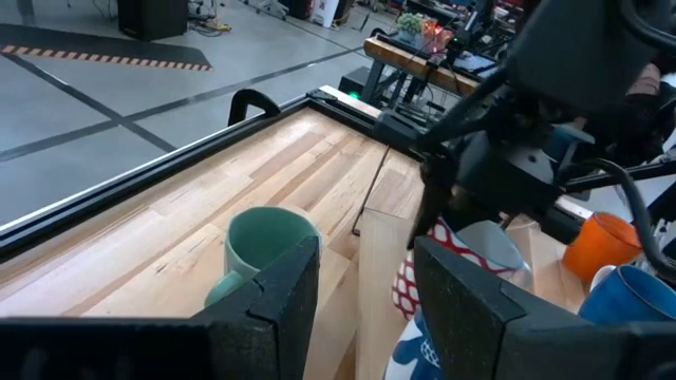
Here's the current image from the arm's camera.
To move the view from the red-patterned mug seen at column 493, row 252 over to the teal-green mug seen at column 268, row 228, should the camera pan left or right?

Left

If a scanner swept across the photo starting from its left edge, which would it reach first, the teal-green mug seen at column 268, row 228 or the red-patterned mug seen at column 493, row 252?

The teal-green mug

